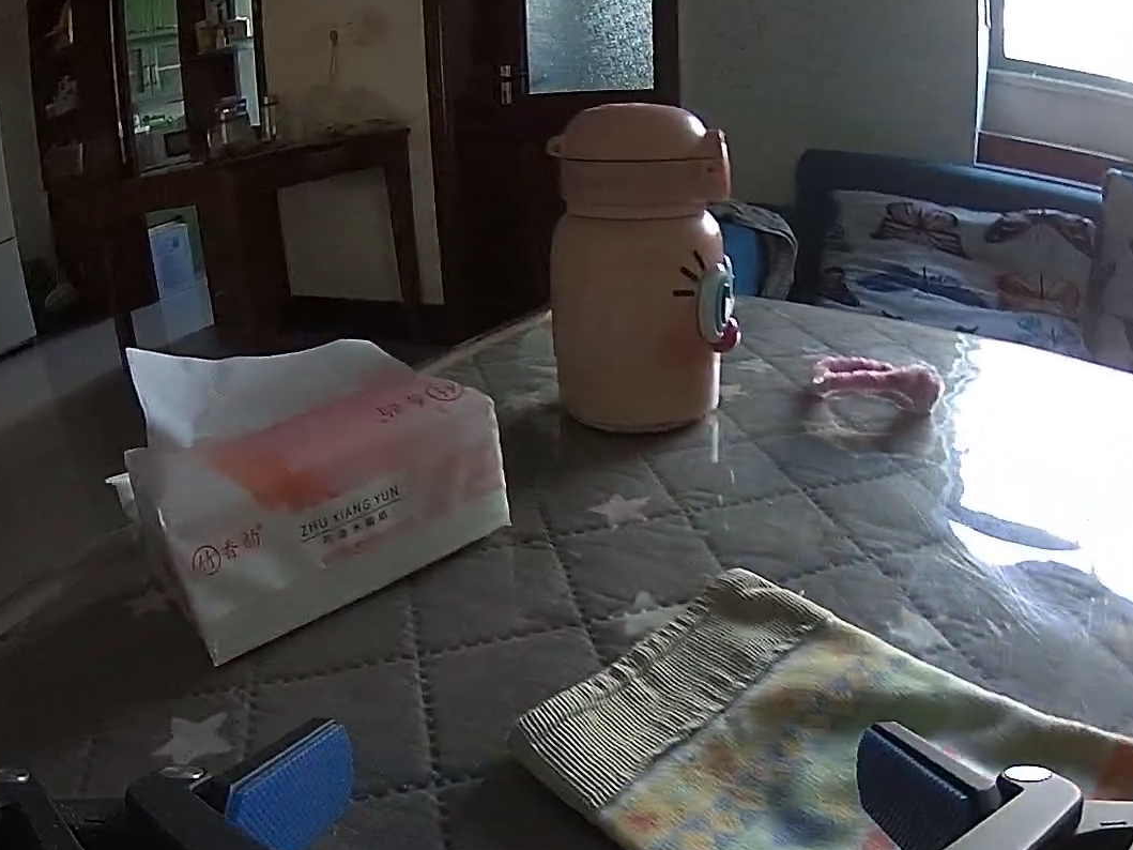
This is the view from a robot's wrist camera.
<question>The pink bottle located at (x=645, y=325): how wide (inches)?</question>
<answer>approx. 3.2 inches</answer>
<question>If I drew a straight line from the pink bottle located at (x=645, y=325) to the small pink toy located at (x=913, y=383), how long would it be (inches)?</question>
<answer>approx. 5.7 inches</answer>
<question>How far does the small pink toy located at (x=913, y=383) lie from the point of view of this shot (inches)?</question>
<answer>approx. 15.1 inches</answer>
